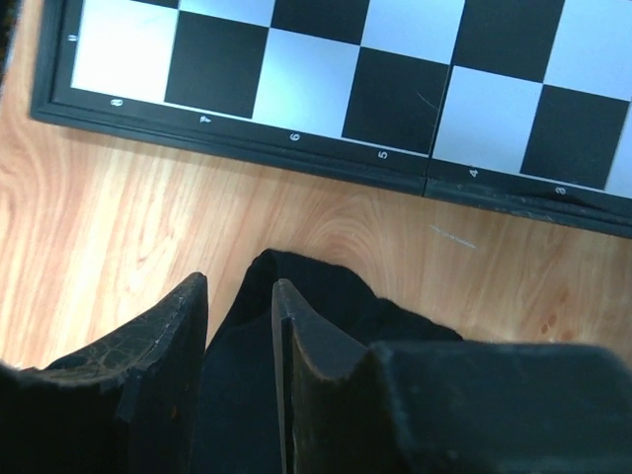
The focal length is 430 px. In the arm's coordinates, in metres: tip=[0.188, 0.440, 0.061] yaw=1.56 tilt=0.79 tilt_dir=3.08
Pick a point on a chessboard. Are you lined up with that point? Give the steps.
Chessboard: at (494, 104)
Spot straight below the gripper: (238, 265)
Error right in the image ≈ 0.100 m
Error up in the image ≈ 0.066 m
Image right, in the arm's axes = (cos(yaw), sin(yaw)) = (cos(1.56), sin(1.56)) = (0.011, 1.000)
Image up, in the arm's axes = (-sin(yaw), cos(yaw)) = (-1.000, 0.011)
Move = error right * image right + error up * image up = 0.100 * (0.011, 1.000) + 0.066 * (-1.000, 0.011) = (-0.065, 0.101) m
Goal = tip + move = (0.188, 0.440) + (-0.065, 0.101) = (0.123, 0.541) m
Length of the move = sqrt((-0.065)^2 + 0.101^2) = 0.120 m
Lined up (within 0.02 m)? 0.120 >= 0.02, so no
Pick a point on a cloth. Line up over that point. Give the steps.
Cloth: at (237, 434)
Spot straight below the gripper: (238, 265)
Error right in the image ≈ -0.002 m
Error up in the image ≈ -0.081 m
Image right, in the arm's axes = (cos(yaw), sin(yaw)) = (cos(1.56), sin(1.56)) = (0.011, 1.000)
Image up, in the arm's axes = (-sin(yaw), cos(yaw)) = (-1.000, 0.011)
Move = error right * image right + error up * image up = -0.002 * (0.011, 1.000) + (-0.081) * (-1.000, 0.011) = (0.081, -0.003) m
Goal = tip + move = (0.188, 0.440) + (0.081, -0.003) = (0.269, 0.437) m
Length of the move = sqrt(0.081^2 + (-0.003)^2) = 0.081 m
Lined up already (within 0.02 m)? 0.081 >= 0.02, so no
